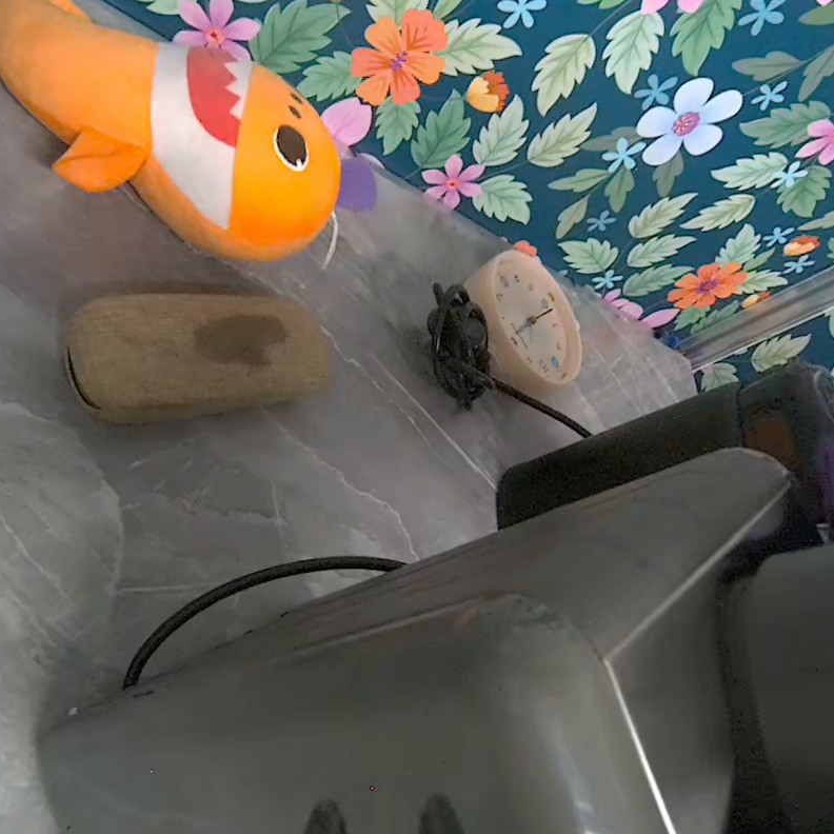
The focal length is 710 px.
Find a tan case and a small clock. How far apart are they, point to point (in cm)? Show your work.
Tan case: at (200, 356), depth ≈ 38.0 cm
Small clock: at (523, 328), depth ≈ 61.6 cm
Offset in the image plane ≈ 22.1 cm
Depth offset = 61.6 - 38.0 = 23.6 cm
Total distance = √(offset in the image plane² + depth offset²) = √(22.1² + 23.6²) = 32.3 cm
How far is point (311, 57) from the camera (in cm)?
54.1
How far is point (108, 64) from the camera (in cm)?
36.5
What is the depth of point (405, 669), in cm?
13.7
